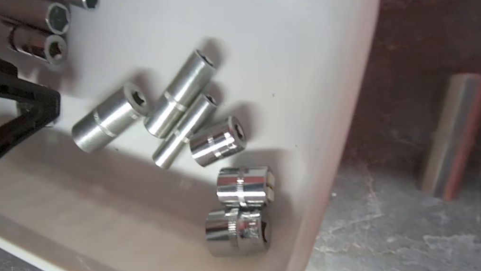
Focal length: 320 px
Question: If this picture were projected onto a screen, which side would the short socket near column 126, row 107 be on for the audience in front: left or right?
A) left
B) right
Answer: A

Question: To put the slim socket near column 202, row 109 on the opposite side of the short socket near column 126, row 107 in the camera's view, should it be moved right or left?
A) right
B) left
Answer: B

